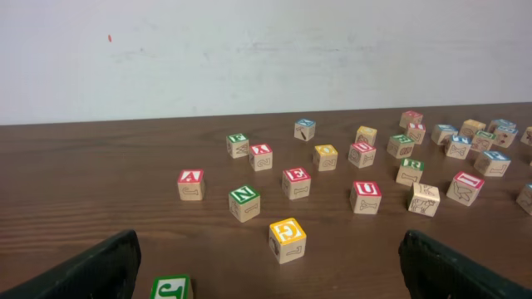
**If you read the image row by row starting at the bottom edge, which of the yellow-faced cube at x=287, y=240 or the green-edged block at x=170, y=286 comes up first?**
the green-edged block

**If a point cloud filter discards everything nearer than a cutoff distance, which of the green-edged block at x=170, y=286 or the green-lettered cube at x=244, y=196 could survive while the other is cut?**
the green-lettered cube

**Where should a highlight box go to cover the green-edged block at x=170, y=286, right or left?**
left

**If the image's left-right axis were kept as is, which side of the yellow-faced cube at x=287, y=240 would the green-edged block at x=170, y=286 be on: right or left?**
left

